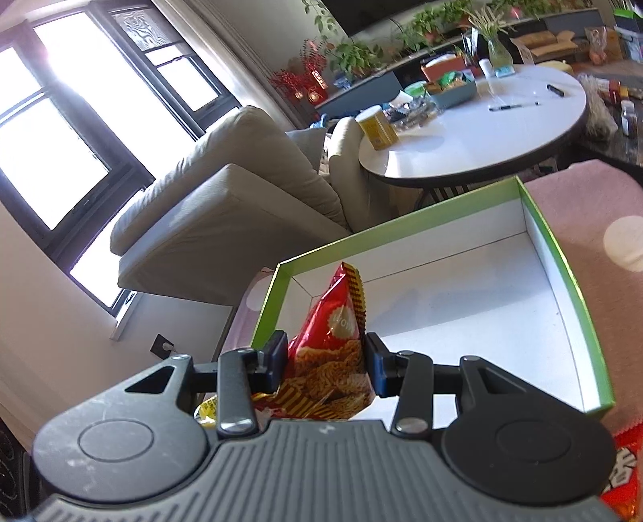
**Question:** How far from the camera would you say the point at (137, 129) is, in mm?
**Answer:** 1282 millimetres

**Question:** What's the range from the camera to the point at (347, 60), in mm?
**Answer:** 1803 millimetres

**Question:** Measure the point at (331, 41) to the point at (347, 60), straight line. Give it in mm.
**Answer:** 264 millimetres

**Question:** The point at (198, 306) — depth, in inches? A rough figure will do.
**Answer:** 49 inches

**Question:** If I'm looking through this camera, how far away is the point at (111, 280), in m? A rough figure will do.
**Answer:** 1.02 metres

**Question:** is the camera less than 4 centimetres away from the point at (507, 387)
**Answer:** nope

